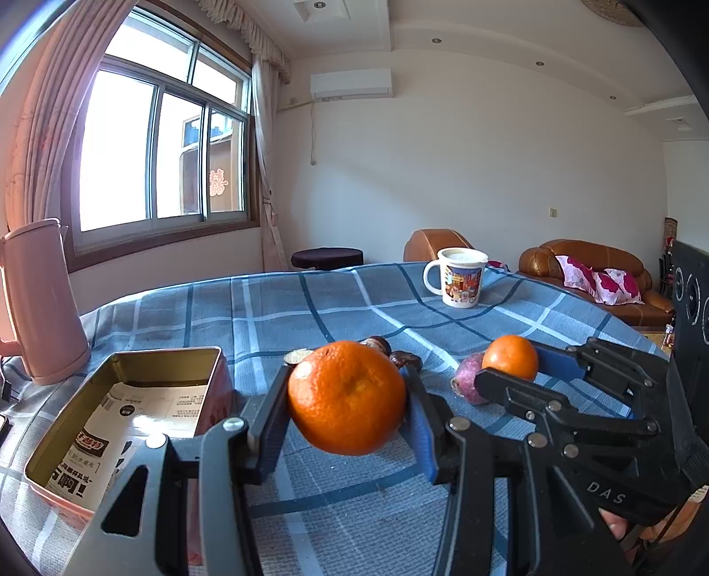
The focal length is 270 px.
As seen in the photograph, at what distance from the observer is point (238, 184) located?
2.085 metres

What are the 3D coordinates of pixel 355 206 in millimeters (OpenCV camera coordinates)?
(82, -918, 2467)

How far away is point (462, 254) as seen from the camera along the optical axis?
1.654 ft

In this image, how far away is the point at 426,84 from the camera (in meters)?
1.938

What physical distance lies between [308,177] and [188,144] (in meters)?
1.271

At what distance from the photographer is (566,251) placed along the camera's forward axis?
1.930 m

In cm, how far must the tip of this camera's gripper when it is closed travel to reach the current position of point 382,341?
17.3

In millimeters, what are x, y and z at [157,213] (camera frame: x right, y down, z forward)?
(-1076, -509, 1207)

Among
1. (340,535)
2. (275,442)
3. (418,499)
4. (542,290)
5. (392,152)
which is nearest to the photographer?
(275,442)

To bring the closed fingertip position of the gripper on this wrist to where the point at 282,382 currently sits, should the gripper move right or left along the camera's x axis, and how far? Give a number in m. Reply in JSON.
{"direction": "left", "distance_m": 0.025}

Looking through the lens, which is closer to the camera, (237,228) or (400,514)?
(400,514)

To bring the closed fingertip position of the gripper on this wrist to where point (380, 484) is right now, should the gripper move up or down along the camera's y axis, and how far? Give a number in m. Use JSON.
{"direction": "down", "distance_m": 0.088}

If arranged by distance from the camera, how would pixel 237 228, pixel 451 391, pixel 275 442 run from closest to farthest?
pixel 275 442, pixel 451 391, pixel 237 228

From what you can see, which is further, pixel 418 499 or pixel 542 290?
pixel 542 290

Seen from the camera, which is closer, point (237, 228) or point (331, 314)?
point (331, 314)

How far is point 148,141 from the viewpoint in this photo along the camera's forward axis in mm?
1009

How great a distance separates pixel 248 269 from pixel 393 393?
7.540 ft

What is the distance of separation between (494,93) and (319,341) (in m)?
3.065

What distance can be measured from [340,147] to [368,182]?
444 mm

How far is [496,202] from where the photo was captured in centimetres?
222.1

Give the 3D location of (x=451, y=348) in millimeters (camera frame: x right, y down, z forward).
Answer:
(137, 59, 332)

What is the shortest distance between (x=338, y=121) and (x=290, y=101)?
0.578 meters

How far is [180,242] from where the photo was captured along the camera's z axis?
1.353 metres

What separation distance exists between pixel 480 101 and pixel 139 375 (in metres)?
3.101

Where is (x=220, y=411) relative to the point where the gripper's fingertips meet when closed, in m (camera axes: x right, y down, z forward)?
(-0.104, 0.055, 0.064)

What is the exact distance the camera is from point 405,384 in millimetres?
102

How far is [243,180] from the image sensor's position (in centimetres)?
207.8
